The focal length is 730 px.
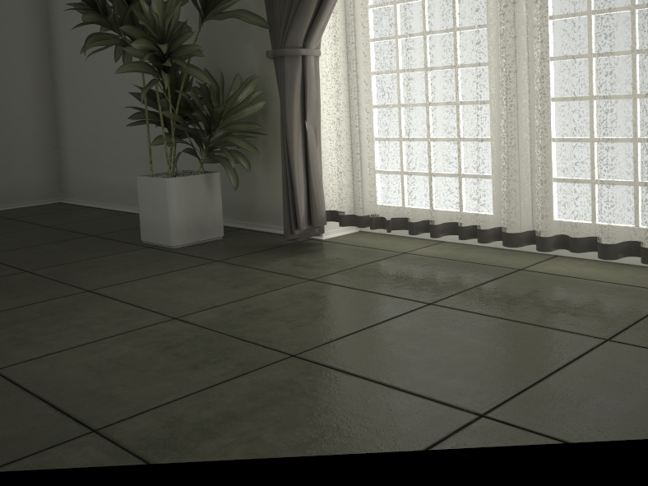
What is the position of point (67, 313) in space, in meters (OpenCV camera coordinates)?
(-0.89, 0.24, 2.60)

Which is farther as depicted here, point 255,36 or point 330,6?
point 255,36

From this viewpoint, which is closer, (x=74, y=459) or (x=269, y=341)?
(x=74, y=459)

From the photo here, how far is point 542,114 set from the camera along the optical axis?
261cm

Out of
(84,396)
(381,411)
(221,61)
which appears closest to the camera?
(381,411)

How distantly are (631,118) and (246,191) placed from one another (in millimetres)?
2244

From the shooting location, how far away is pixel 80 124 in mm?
5453

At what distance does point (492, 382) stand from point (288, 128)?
1800mm

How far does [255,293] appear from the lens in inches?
107

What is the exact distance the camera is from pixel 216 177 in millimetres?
3797

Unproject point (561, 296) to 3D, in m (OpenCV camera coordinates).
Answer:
(0.80, 0.18, 2.48)

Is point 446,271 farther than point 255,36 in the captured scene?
No

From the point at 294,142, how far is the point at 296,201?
0.89 feet

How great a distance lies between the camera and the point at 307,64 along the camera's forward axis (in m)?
3.26

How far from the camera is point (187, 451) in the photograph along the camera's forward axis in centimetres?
154

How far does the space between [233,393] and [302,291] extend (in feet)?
3.05

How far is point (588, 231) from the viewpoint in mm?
2658

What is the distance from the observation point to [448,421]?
1.60 metres

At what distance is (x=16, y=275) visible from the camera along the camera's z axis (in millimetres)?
3262

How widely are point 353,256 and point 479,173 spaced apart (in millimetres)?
716

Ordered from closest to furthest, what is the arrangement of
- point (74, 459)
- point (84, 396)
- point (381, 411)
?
point (74, 459)
point (381, 411)
point (84, 396)

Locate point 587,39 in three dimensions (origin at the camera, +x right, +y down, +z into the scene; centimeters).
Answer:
(94, -72, 251)

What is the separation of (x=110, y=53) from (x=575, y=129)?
3512mm
